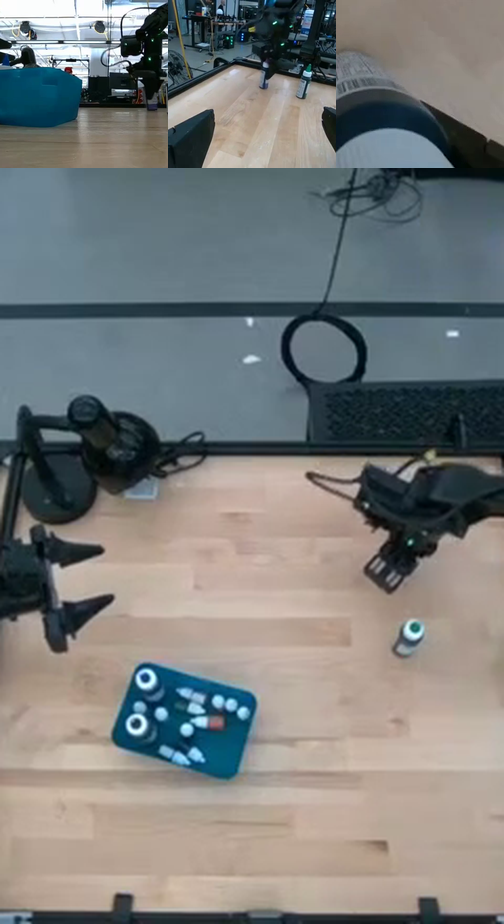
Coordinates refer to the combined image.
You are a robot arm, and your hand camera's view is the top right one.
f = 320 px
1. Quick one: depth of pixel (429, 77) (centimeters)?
Approximately 15.9cm.
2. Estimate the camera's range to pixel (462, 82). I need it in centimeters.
16.6cm from the camera.
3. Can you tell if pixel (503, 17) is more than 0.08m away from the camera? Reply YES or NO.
YES
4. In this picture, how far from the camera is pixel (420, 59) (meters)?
Pixel (420, 59) sits about 0.155m away.
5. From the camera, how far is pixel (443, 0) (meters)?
It's about 0.150m away.
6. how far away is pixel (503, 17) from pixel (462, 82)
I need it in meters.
Just about 0.037m.
